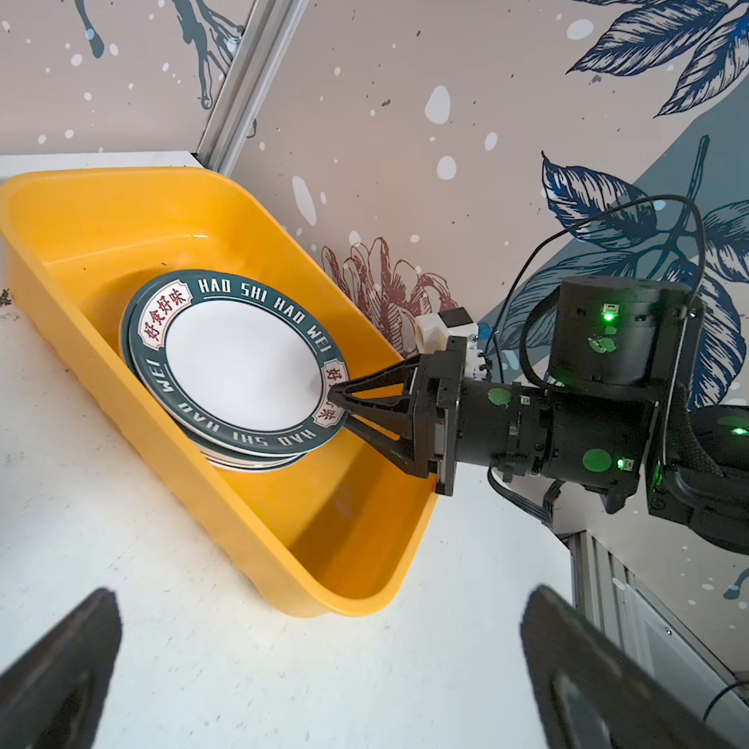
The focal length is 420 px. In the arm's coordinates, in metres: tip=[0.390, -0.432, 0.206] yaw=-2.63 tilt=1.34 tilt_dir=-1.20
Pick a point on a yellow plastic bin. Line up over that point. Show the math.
Yellow plastic bin: at (319, 526)
Spot straight below the gripper: (111, 743)
Error right in the picture ≈ 0.118 m
Error up in the picture ≈ 0.134 m
Picture right, in the arm's axes = (cos(yaw), sin(yaw)) = (cos(-2.63), sin(-2.63)) = (-0.872, -0.490)
Picture up, in the arm's axes = (-sin(yaw), cos(yaw)) = (0.490, -0.872)
Move = error right × picture right + error up × picture up = 0.118 × (-0.872, -0.490) + 0.134 × (0.490, -0.872) = (-0.037, -0.175) m
Goal = tip + move = (0.390, -0.432) + (-0.037, -0.175) = (0.353, -0.607) m
Distance to move = √((-0.037)² + (-0.175)²) = 0.179 m
Lined up before moving (within 0.02 m)? 0.179 ≥ 0.02, so no
